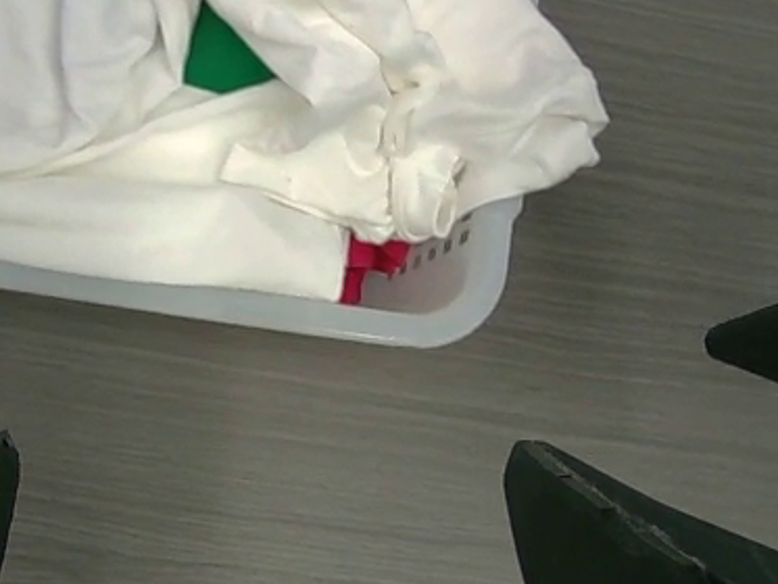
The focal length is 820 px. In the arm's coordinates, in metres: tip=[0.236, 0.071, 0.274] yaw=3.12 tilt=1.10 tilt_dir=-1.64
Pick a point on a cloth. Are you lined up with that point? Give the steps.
Cloth: at (420, 67)
Where the gripper would land if lowered straight down: (223, 496)
Offset right in the picture: about 0.070 m
Offset up in the picture: about 0.158 m
Picture right, in the arm's axes = (cos(yaw), sin(yaw)) = (cos(3.12), sin(3.12)) = (-1.000, 0.022)
Picture up, in the arm's axes = (-sin(yaw), cos(yaw)) = (-0.022, -1.000)
Move = offset right * picture right + offset up * picture up = 0.070 * (-1.000, 0.022) + 0.158 * (-0.022, -1.000) = (-0.073, -0.156) m
Goal = tip + move = (0.236, 0.071) + (-0.073, -0.156) = (0.163, -0.085) m
Distance to move = sqrt((-0.073)^2 + (-0.156)^2) = 0.172 m
Lined up (within 0.02 m)? 0.172 >= 0.02, so no
